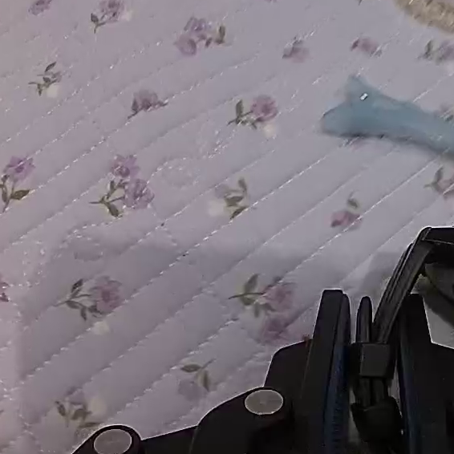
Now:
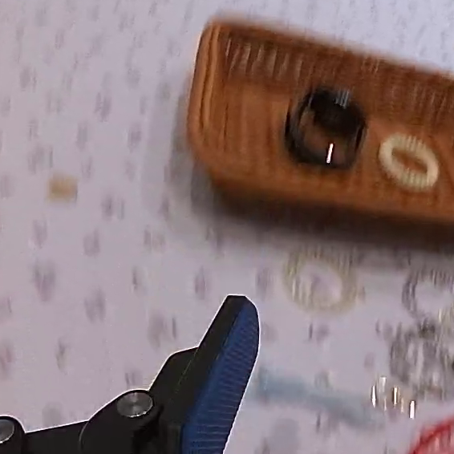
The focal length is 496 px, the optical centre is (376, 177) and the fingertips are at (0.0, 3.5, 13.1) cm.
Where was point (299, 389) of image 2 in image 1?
[412, 122]
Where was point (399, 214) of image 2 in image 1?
out of view
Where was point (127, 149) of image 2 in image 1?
out of view
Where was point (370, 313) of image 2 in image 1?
out of view
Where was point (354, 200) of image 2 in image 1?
out of view
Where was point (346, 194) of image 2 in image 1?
out of view
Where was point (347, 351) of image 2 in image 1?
out of view
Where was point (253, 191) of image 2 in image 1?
out of view
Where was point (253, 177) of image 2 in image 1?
out of view
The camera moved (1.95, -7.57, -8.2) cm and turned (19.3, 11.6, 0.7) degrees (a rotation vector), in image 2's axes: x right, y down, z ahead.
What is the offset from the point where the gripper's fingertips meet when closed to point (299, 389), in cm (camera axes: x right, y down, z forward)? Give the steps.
In image 1: (412, 122)
Lens distortion: too large to triangulate
Depth by eye ≈ 25.1 cm
Right of the camera ≈ -4.2 cm
Down from the camera ≈ 11.6 cm
From the fingertips = (right, down, depth) − fingertips = (-4.2, 11.6, 25.1) − (0.0, 3.5, 13.1) = (-4.2, 8.1, 12.0) cm
If I closed now, would that point be between the fingertips? no
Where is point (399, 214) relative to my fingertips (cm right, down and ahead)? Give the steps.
In image 1: out of view, so can't triangulate
Depth by eye ≈ 32.4 cm
Right of the camera = (x − centre x) × depth ÷ focal length = (399 − 376) × 32.4 ÷ 496 = 1.5 cm
Down from the camera = (y − centre y) × depth ÷ focal length = (214 − 177) × 32.4 ÷ 496 = 2.4 cm
From the fingertips = (right, down, depth) − fingertips = (1.5, 2.4, 32.4) − (0.0, 3.5, 13.1) = (1.5, -1.1, 19.3) cm
If I closed now, would that point be between the fingertips? no
